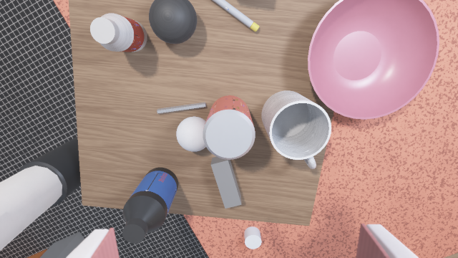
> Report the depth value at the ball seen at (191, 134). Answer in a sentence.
From the look of it, the ball seen at (191, 134) is 39.1cm from the camera.
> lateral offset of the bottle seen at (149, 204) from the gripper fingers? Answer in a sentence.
I need to move sideways to line up with the bottle seen at (149, 204), and the move is 11.8cm to the left.
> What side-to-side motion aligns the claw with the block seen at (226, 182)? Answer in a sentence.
The lateral offset of the block seen at (226, 182) from the gripper fingertips is 1.0cm to the left.
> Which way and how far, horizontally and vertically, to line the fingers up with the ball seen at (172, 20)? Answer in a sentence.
To point right at the ball seen at (172, 20), I need to shift 7.9cm to the left and 11.0cm up.
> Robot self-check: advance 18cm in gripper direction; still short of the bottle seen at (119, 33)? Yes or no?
yes
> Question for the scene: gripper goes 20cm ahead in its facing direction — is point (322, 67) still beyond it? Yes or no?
yes
